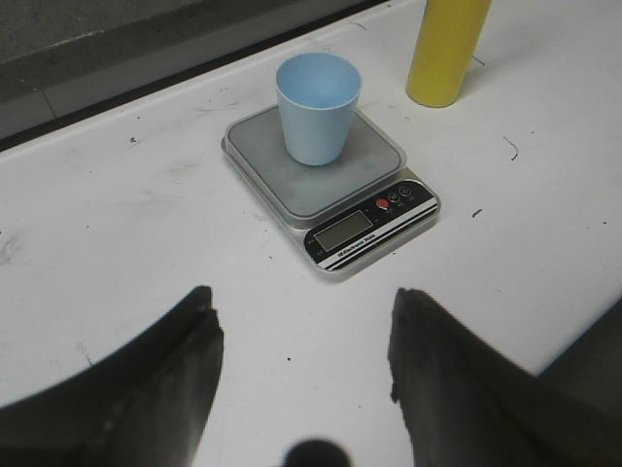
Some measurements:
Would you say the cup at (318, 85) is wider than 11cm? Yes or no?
no
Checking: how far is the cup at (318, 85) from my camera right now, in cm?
44.7cm.
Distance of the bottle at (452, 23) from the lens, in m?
That's 0.483m.
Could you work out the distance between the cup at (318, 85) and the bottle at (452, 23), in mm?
I'd say 157mm.
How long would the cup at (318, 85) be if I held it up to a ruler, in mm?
About 101mm.
